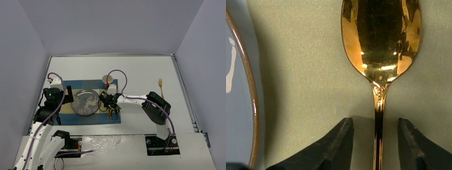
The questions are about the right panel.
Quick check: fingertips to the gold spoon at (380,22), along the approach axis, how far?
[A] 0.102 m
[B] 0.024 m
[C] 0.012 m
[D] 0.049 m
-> [B] 0.024 m
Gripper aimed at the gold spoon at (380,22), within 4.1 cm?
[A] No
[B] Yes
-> [A] No
